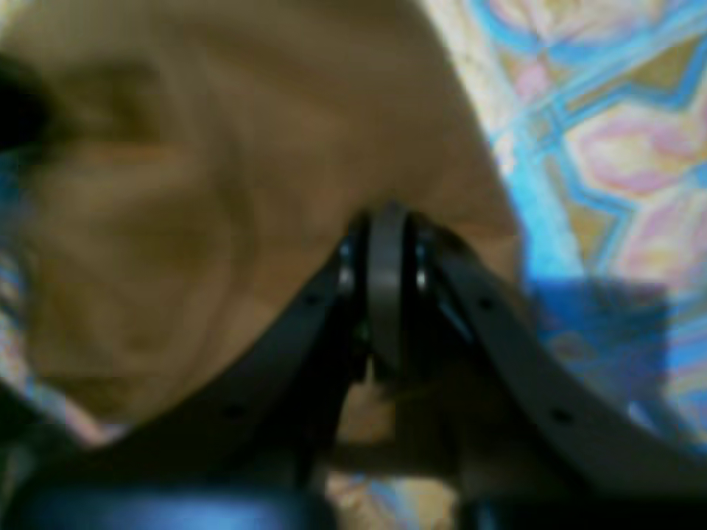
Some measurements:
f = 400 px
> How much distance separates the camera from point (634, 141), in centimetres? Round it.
Roughly 12 centimetres.
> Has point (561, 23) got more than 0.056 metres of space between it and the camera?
yes
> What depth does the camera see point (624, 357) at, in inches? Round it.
5 inches or so.
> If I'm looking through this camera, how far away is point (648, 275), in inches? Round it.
Roughly 5 inches.
